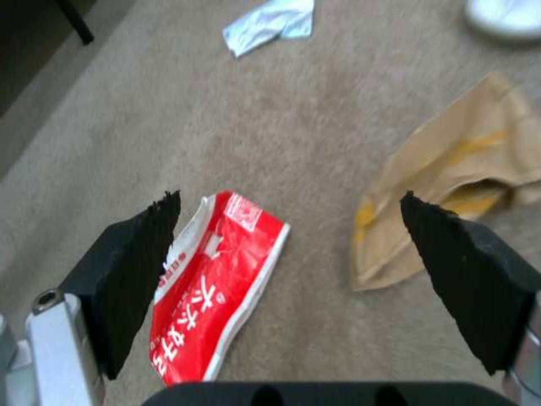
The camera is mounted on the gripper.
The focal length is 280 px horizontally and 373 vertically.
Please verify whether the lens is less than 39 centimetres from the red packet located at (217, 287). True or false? True.
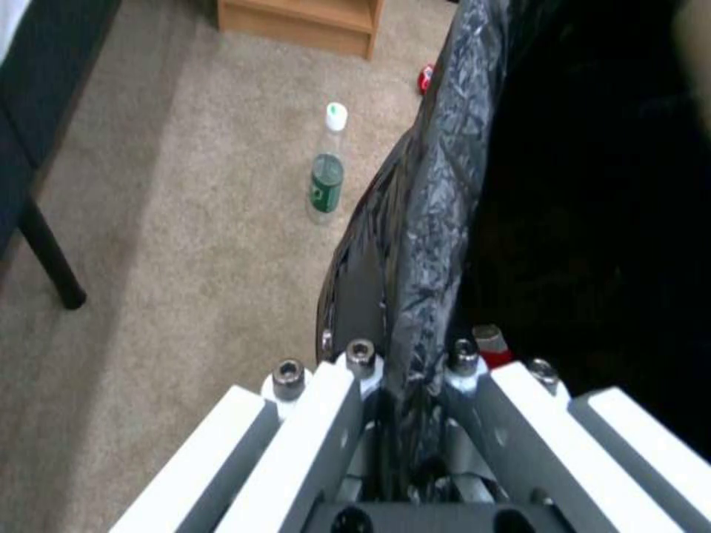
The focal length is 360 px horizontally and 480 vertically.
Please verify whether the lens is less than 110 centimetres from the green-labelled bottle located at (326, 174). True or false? True.
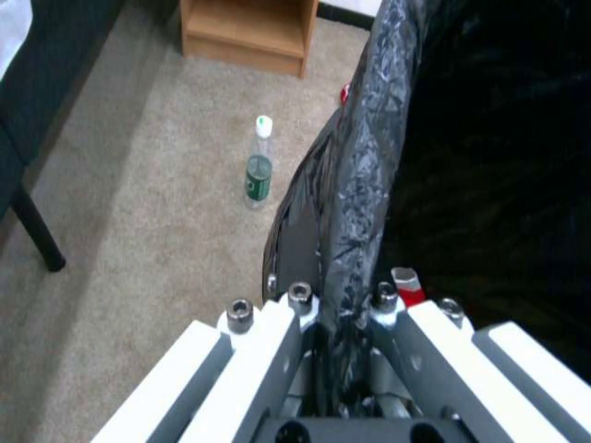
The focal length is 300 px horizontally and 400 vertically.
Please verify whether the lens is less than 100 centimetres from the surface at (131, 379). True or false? True.
